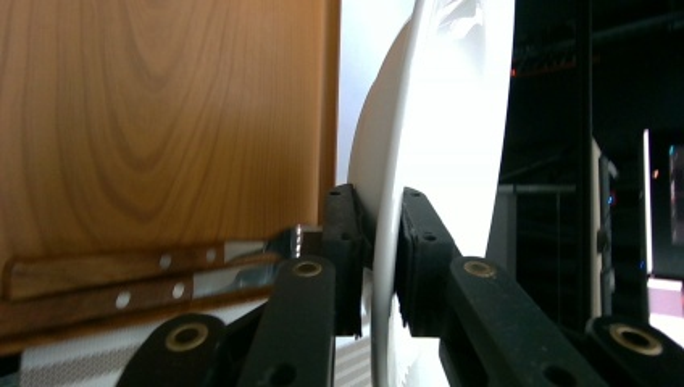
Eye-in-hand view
(1) Camera distance of the tray at (162, 121)? A rough figure will do.
Solution: about 20 centimeters
(2) The spot at pixel (673, 213) closer than 60 centimeters to the lens?
Solution: nope
(3) I'd like the distance from the camera to the spot at pixel (404, 134). A rough figure will do.
Solution: about 8 centimeters
(4) What's nearer the camera in this picture, the spot at pixel (283, 157) or the spot at pixel (567, 316)?
Solution: the spot at pixel (283, 157)
(5) Measure the spot at pixel (515, 84) to the tray at (162, 121), straight line. A rough figure will do.
Solution: about 203 centimeters
